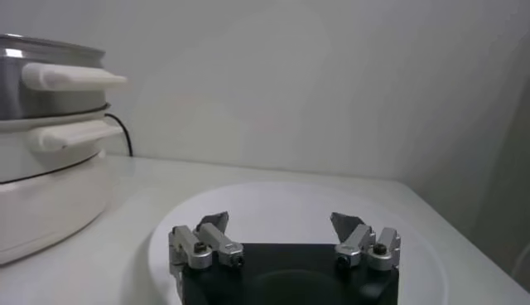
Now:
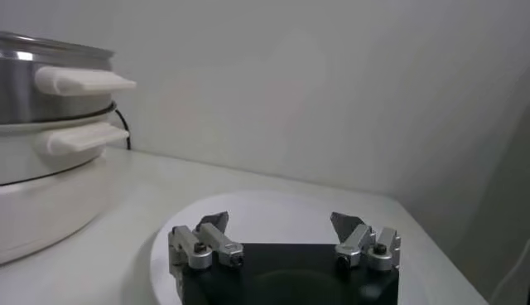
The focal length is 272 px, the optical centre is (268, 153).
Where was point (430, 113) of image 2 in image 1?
[429, 92]
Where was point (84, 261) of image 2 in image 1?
[86, 258]
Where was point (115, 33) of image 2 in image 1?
[109, 42]
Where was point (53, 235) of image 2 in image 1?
[53, 235]
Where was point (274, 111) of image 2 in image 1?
[271, 104]
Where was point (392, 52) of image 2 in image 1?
[385, 34]
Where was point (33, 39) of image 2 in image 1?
[18, 35]
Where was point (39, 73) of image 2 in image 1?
[26, 68]
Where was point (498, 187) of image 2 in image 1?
[508, 163]
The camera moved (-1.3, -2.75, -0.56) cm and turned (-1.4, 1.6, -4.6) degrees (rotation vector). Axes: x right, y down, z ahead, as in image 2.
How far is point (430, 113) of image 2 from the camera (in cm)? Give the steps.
Match in image 1: (429, 92)
Lens distortion: small
Without the rotation = (429, 92) rotated by (1.4, -1.6, 4.6) degrees = (424, 99)
Parallax in y = 99 - 113 = -14 px
Pixels from centre = 99 - 153 = -54 px
Depth = (focal length * move down - pixels from centre * move ahead) / parallax = (272 * (-2.75) - (-54) * (-0.56)) / (-14) = (-748 - 30.24) / (-14) = -778.24 / (-14) = 55.6 cm
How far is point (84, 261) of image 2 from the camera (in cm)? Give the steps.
Match in image 1: (86, 258)
Lens distortion: small
Without the rotation = (86, 258) rotated by (1.4, -1.6, 4.6) degrees = (69, 237)
Parallax in y = 237 - 261 = -24 px
Pixels from centre = 237 - 153 = 84 px
Depth = (focal length * move down - pixels from centre * move ahead) / parallax = (272 * (-2.75) - 84 * (-0.56)) / (-24) = (-748 - (-47.04)) / (-24) = -700.96 / (-24) = 29.2 cm
